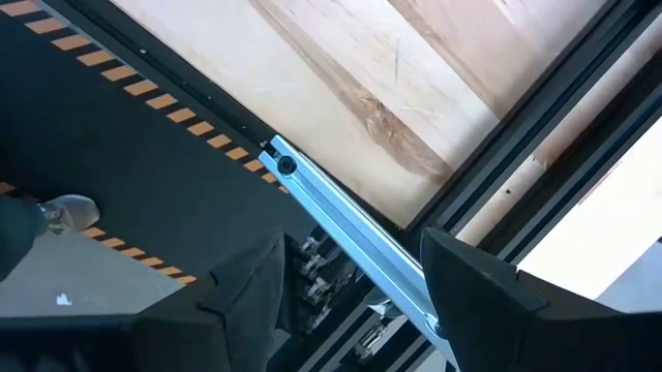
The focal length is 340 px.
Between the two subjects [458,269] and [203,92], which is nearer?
[458,269]

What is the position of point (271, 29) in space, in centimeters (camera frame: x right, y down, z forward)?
(-3.6, -9.6, 20.6)

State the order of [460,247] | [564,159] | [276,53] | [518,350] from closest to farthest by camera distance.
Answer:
1. [518,350]
2. [460,247]
3. [276,53]
4. [564,159]

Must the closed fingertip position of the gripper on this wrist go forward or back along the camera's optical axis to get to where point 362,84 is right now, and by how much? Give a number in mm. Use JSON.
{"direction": "forward", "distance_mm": 120}

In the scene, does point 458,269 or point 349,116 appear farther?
point 349,116

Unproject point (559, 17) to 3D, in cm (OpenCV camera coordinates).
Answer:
(16.6, -12.2, 24.0)

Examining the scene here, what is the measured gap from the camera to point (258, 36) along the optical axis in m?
0.208

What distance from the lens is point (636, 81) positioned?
27.2 centimetres

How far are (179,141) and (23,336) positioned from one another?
0.209m

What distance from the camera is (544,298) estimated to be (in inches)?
2.41

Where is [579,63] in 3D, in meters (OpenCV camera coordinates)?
(0.189, -0.092, 0.251)

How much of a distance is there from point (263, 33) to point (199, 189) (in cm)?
11.5

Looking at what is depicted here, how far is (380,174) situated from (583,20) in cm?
18.8

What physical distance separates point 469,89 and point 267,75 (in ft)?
0.477

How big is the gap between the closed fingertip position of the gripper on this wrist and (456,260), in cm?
3.4

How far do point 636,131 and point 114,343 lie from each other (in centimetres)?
38.1

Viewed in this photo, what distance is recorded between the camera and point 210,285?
68 millimetres

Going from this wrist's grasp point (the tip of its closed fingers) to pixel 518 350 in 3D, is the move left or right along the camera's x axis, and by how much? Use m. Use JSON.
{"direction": "right", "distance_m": 0.024}

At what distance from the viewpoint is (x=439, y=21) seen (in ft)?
0.734

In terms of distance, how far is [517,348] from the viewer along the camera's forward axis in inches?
2.41

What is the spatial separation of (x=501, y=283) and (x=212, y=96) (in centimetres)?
20.2

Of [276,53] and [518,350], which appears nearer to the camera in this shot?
[518,350]

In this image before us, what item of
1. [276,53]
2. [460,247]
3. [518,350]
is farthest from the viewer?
[276,53]

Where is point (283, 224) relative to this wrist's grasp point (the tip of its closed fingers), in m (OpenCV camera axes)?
(-0.046, 0.012, 0.151)

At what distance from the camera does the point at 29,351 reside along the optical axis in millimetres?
34

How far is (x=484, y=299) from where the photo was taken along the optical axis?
70mm

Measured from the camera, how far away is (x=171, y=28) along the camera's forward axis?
0.199 m
